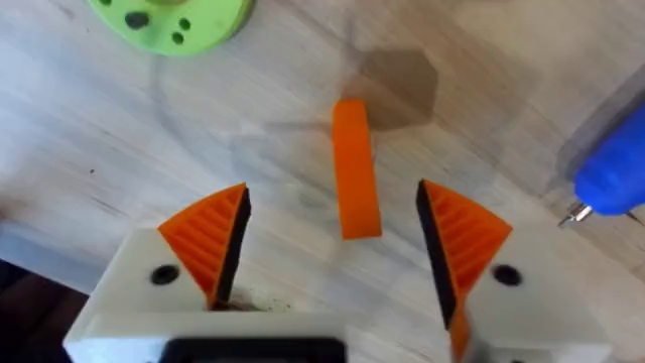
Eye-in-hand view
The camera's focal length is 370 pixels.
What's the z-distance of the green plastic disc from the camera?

Maybe 7.6 in.

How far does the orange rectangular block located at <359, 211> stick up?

It's 3.5 in tall.

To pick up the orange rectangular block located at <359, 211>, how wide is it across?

The orange rectangular block located at <359, 211>: about 0.7 in.

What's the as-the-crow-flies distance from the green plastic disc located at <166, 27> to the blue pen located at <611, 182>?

Around 10.6 in, point to point.

